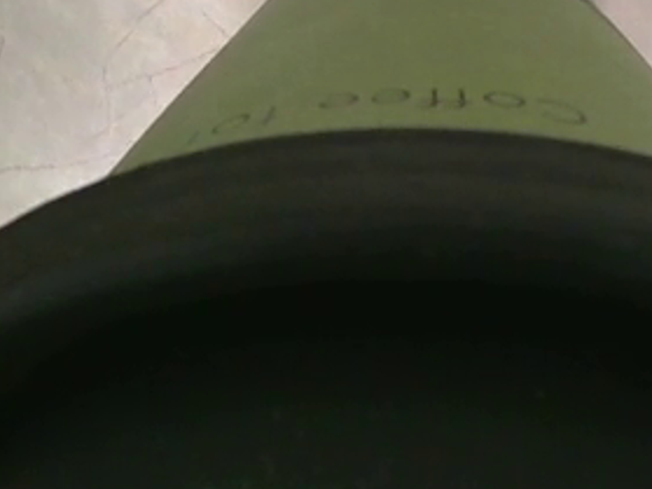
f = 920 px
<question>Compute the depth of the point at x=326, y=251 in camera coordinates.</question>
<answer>4.6cm</answer>
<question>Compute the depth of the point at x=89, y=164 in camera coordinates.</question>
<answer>17.8cm</answer>
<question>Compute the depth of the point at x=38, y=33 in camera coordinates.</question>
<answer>16.4cm</answer>
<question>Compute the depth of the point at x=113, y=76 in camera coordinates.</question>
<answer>16.7cm</answer>
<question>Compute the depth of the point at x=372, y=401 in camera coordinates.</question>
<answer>5.0cm</answer>
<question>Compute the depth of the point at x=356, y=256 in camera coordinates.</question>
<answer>4.6cm</answer>
